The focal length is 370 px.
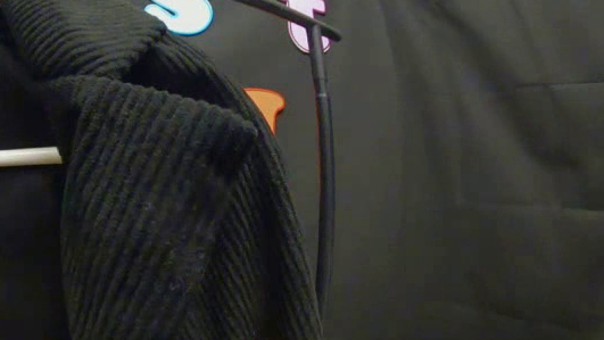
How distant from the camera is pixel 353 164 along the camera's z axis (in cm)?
123.7

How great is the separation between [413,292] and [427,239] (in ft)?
0.842

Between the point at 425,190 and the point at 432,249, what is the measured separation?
255 mm

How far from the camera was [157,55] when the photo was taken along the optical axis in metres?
0.120

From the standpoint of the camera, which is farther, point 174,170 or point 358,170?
point 358,170

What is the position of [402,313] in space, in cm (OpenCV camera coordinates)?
(48.4, 65.3, 141.6)

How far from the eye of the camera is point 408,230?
4.670ft

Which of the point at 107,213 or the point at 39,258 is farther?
the point at 39,258

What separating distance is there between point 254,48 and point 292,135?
0.317 meters

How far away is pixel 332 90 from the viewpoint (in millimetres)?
1205

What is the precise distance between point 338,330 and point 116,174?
4.295 feet

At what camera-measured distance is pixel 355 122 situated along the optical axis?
1259 mm

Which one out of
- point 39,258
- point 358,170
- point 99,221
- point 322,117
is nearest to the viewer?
point 99,221

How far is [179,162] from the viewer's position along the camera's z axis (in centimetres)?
8.9

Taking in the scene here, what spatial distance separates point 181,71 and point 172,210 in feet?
0.217

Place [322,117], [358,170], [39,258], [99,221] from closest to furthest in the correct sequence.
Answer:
1. [99,221]
2. [39,258]
3. [322,117]
4. [358,170]

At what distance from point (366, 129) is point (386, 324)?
0.875 m

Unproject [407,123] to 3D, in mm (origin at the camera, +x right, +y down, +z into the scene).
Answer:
(447, -210, 1432)

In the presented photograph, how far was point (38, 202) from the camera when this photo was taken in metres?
0.120

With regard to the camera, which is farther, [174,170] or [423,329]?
[423,329]

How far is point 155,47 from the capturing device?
0.120 m

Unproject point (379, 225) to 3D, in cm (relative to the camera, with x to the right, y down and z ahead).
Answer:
(29.8, 22.0, 131.6)

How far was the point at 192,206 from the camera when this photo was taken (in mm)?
92
